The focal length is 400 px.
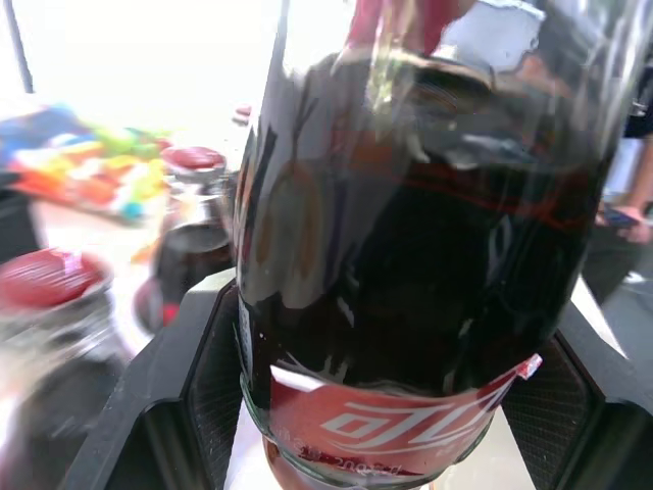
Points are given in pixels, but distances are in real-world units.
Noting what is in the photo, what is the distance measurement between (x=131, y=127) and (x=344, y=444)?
0.52 m

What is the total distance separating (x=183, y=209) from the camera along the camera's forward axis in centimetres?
19.1

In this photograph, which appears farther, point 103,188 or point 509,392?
point 103,188

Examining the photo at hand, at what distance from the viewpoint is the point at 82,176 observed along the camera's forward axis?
1.392 ft

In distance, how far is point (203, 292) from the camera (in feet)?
0.25

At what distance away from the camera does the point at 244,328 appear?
0.07m

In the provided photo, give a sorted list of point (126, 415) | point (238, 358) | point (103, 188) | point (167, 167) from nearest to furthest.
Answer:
point (126, 415) < point (238, 358) < point (167, 167) < point (103, 188)

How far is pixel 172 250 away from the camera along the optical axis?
197mm

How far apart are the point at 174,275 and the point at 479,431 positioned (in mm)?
167

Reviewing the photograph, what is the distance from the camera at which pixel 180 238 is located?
197 millimetres

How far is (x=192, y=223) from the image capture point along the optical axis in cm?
19.8

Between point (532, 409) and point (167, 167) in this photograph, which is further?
point (167, 167)

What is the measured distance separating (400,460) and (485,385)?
0.065ft

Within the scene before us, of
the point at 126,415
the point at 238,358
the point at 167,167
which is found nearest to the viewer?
the point at 126,415

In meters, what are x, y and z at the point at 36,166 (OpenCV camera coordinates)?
(-0.314, -0.087, 0.431)

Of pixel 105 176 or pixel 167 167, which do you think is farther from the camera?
pixel 105 176

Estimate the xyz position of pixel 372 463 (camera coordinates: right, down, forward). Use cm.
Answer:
(0.8, 3.7, 6.8)

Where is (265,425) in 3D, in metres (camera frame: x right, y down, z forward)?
(-0.011, 0.032, 0.071)

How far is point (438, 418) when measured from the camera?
0.199 ft

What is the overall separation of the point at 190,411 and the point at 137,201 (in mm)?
416

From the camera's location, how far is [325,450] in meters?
0.07

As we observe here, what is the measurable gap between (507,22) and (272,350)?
0.06m
